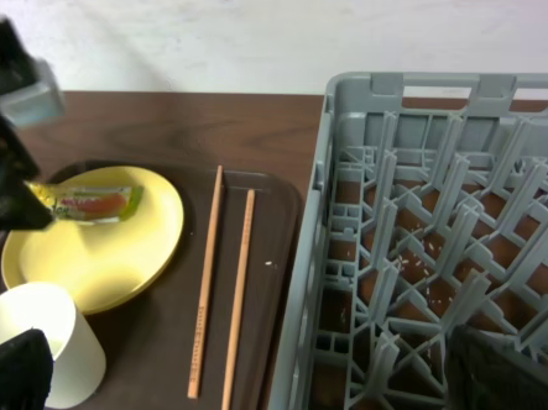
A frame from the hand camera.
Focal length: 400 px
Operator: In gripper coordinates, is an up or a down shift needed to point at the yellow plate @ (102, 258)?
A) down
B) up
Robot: A
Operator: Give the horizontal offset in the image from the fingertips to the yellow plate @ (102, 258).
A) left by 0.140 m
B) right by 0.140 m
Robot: A
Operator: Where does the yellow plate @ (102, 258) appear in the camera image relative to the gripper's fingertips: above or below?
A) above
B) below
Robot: A
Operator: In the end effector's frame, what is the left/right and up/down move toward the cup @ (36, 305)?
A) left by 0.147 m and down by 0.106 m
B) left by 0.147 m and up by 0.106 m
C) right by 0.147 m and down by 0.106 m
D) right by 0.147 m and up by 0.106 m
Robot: A
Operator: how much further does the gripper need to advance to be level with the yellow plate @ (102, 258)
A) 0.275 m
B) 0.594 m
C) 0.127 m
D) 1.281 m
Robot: A
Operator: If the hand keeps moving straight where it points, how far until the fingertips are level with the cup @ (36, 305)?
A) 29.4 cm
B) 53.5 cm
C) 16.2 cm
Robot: C
